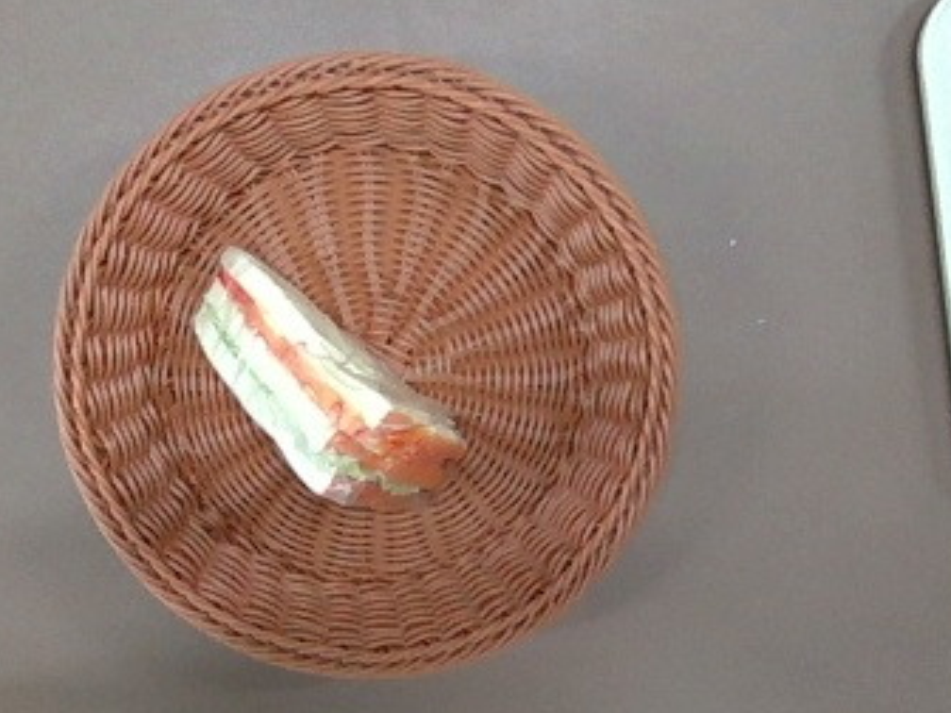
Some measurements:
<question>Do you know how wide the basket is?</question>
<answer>Around 29.0 cm, I'd say.</answer>
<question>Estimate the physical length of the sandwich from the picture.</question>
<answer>Roughly 14.0 cm at its longest.</answer>
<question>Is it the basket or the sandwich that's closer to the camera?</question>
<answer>The sandwich is closer to the camera.</answer>
